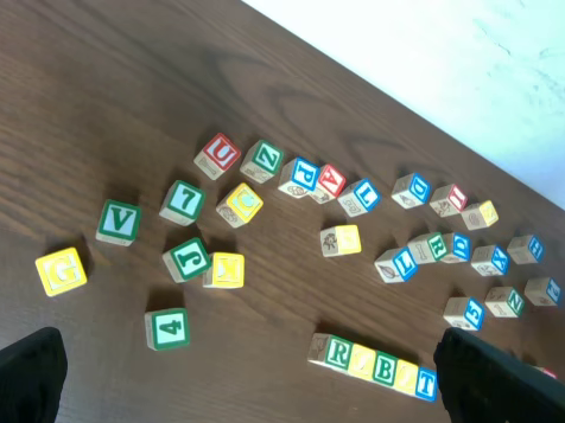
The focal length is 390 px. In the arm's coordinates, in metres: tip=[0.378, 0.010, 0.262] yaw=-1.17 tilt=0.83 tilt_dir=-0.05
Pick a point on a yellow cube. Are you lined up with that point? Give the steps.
Yellow cube: at (58, 266)
Going straight down, the gripper lands at: (110, 327)
Error right in the image ~ -0.047 m
Error up in the image ~ 0.046 m
Image right, in the arm's axes = (cos(yaw), sin(yaw)) = (cos(-1.17), sin(-1.17)) = (0.390, -0.921)
Image up, in the arm's axes = (-sin(yaw), cos(yaw)) = (0.921, 0.390)
Move = error right * image right + error up * image up = -0.047 * (0.390, -0.921) + 0.046 * (0.921, 0.390) = (0.024, 0.061) m
Target = tip + move = (0.378, 0.010) + (0.024, 0.061) = (0.402, 0.071) m
Distance to move = sqrt(0.024**2 + 0.061**2) = 0.066 m
Lined up (within 0.02 m)? 0.066 >= 0.02, so no
